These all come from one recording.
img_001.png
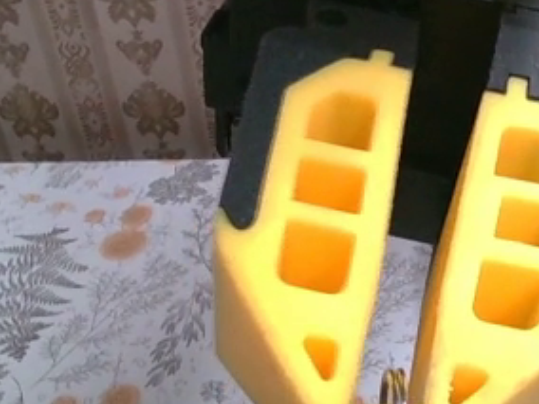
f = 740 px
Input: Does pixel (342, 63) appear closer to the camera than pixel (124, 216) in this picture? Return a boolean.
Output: true
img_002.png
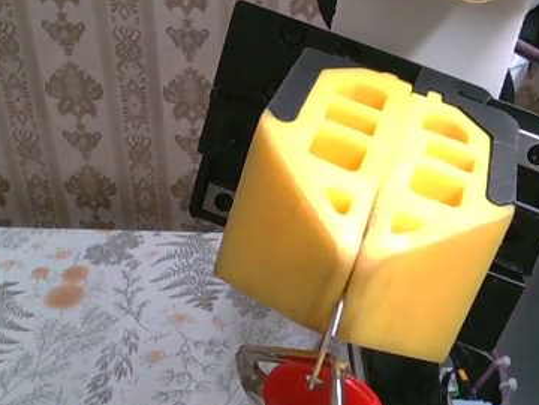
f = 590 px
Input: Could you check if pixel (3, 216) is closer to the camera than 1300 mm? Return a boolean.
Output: true
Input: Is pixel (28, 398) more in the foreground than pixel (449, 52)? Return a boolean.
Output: false
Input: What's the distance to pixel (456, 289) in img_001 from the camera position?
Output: 107 mm
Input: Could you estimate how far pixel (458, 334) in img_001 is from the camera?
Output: 104 mm
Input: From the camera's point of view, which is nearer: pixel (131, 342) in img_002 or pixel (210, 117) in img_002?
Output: pixel (210, 117) in img_002
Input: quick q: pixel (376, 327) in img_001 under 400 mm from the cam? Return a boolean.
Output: false
